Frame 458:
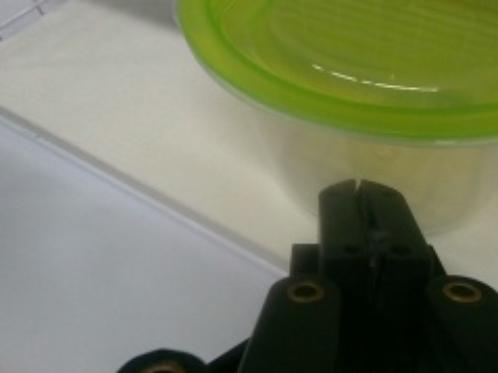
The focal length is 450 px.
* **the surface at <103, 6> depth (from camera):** 24.3 centimetres
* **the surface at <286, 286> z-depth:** 7.4 centimetres
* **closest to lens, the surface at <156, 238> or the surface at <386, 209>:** The surface at <386, 209>
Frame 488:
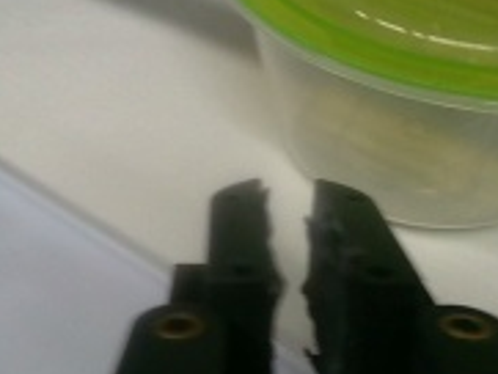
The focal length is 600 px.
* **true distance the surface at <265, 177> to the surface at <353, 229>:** 7.8 centimetres
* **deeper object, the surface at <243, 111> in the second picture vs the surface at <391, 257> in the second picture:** The surface at <243, 111> in the second picture
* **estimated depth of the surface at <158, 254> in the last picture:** 15.3 centimetres
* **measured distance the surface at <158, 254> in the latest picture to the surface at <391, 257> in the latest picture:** 8.3 centimetres
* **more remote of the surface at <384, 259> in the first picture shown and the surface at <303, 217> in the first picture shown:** The surface at <303, 217> in the first picture shown
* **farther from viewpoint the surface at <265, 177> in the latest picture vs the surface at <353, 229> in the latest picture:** The surface at <265, 177> in the latest picture
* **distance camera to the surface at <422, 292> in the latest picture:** 7.7 centimetres
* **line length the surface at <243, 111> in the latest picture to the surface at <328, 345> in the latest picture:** 10.9 centimetres
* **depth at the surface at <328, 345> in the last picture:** 8.5 centimetres
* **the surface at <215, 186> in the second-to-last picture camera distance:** 15.9 centimetres
